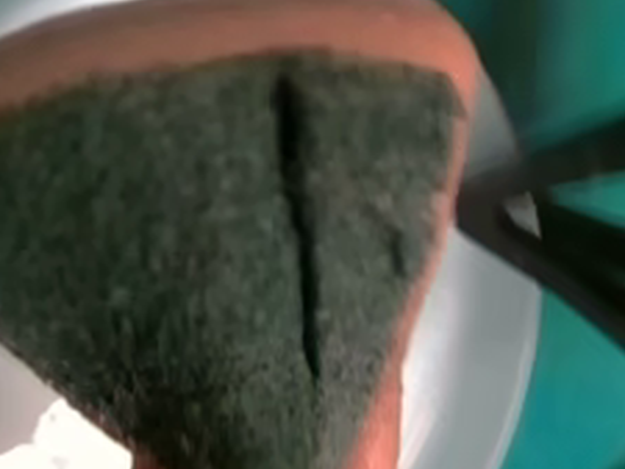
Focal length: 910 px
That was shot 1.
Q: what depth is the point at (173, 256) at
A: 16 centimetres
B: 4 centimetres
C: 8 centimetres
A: C
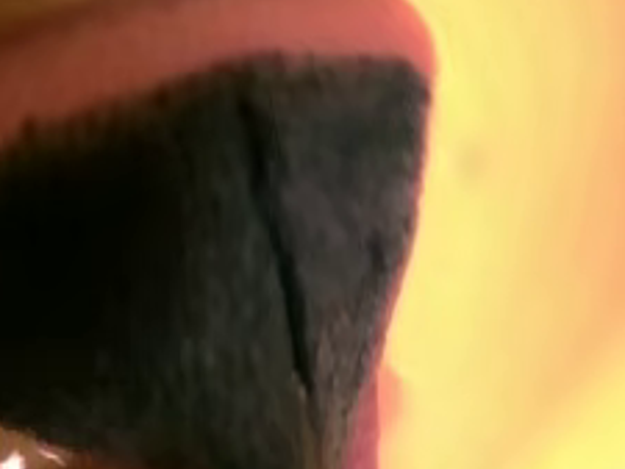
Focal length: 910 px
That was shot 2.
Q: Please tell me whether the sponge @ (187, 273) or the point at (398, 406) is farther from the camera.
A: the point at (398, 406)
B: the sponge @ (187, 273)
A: A
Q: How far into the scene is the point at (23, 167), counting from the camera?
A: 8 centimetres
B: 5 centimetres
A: A
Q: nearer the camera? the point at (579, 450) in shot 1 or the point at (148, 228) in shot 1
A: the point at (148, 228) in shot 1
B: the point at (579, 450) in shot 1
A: A
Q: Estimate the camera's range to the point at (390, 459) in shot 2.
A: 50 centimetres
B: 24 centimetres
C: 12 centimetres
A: C
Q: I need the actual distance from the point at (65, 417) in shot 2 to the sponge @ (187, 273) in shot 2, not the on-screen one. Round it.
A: 2 centimetres
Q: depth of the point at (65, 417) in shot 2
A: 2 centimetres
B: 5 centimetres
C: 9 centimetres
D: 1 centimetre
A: C
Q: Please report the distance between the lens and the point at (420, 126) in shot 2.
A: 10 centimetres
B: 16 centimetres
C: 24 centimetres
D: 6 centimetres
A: A
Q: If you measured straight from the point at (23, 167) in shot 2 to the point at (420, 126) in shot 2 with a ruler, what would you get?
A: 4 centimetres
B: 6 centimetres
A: A
